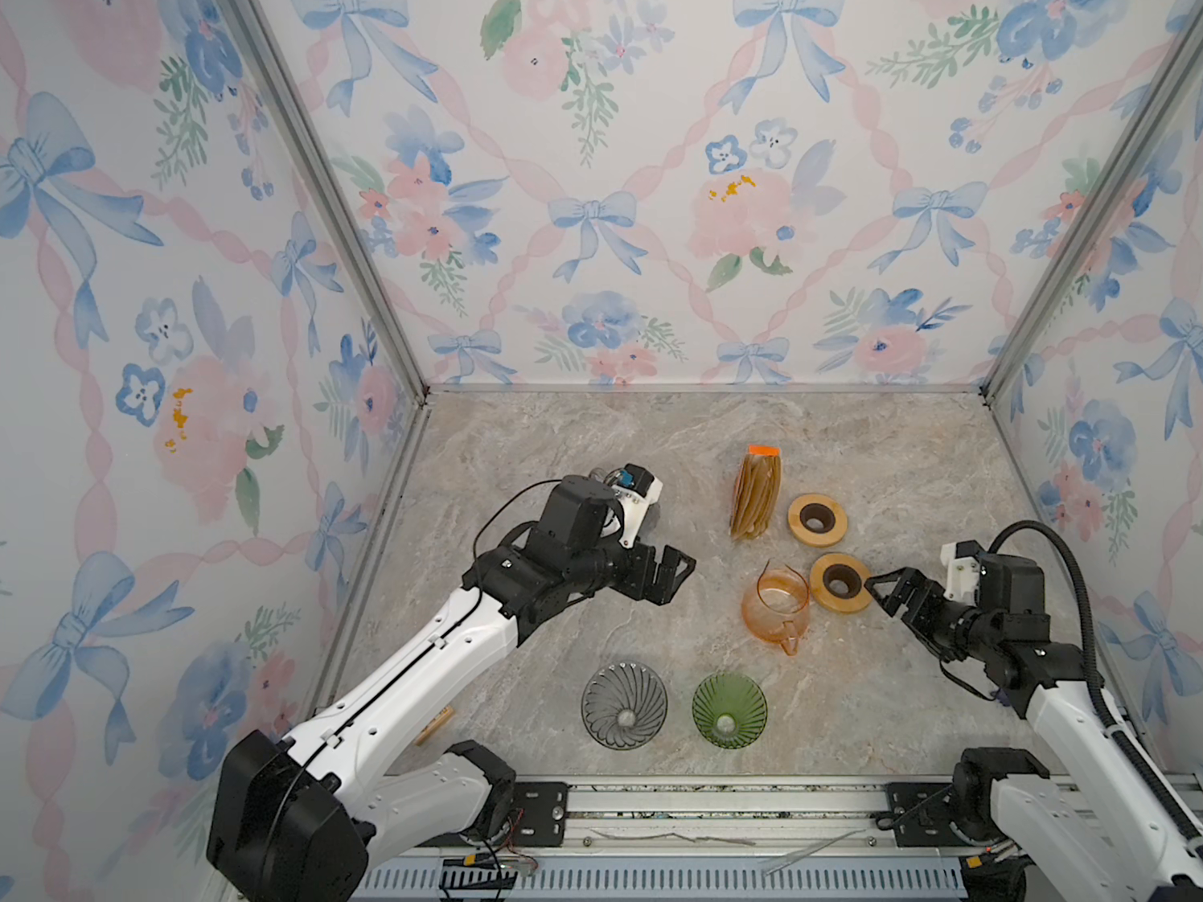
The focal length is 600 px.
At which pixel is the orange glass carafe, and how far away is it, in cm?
(771, 614), 95.2 cm
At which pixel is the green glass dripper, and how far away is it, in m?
(728, 711), 0.821 m
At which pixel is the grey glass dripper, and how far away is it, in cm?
(626, 705), 82.3 cm
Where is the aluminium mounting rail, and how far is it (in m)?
(553, 820), 0.750 m
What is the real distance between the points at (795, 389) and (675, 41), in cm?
67.7
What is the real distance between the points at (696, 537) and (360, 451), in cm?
61.9
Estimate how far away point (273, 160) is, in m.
0.834
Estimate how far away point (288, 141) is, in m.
0.859
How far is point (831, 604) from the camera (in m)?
0.921
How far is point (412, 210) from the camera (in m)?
0.982
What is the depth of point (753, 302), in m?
1.132
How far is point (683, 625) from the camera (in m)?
0.921
